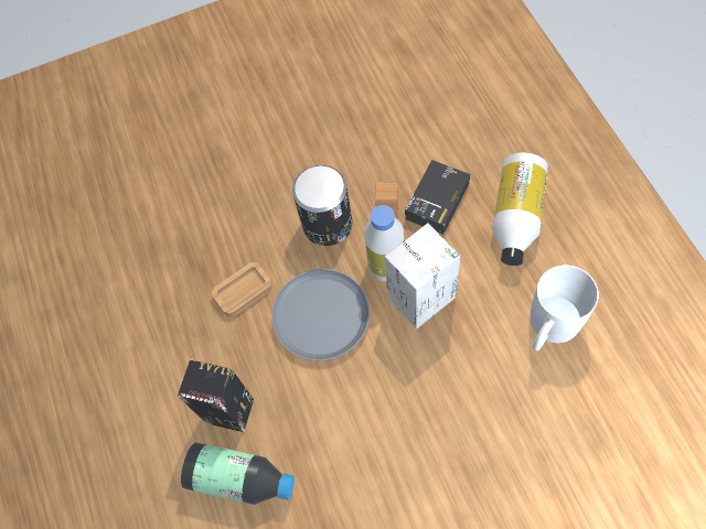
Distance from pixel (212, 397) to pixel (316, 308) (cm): 23
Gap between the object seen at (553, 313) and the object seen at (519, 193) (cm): 5
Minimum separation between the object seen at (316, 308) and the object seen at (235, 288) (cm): 2
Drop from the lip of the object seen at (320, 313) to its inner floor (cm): 1
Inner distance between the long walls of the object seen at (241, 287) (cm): 3
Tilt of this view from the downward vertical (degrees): 25
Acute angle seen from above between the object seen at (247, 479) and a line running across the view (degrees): 13
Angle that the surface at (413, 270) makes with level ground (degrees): 0
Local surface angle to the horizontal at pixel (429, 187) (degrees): 0
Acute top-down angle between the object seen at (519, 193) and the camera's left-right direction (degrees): 78
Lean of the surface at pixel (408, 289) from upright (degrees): 1
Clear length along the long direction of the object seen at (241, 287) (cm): 6
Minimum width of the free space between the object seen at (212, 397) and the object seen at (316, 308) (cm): 8
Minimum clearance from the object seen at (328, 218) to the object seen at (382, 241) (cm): 5
